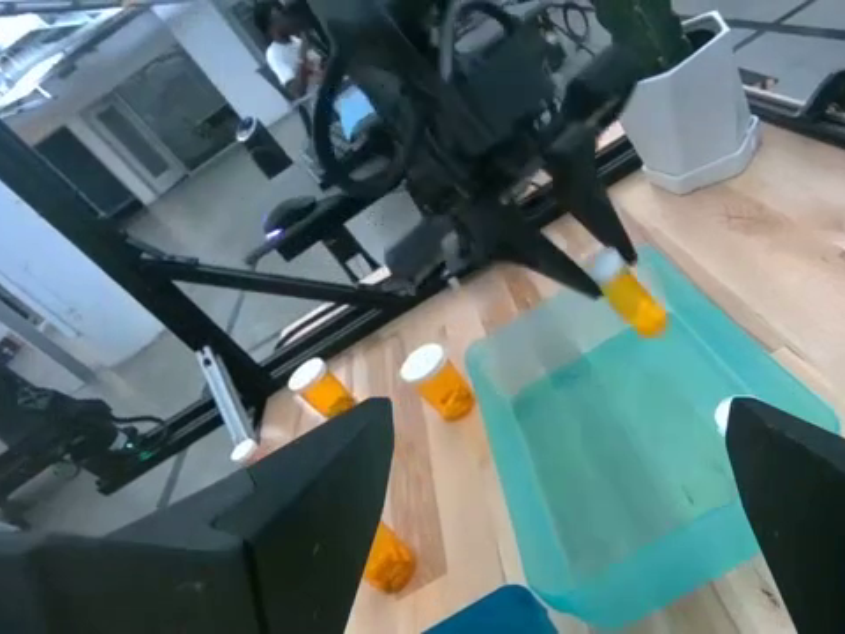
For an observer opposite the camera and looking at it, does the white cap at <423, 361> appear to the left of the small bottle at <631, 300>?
no
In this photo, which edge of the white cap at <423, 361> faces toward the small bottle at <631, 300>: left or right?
right
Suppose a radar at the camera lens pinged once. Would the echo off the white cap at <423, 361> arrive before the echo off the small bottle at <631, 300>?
no
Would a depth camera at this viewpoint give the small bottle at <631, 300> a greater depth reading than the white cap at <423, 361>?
no
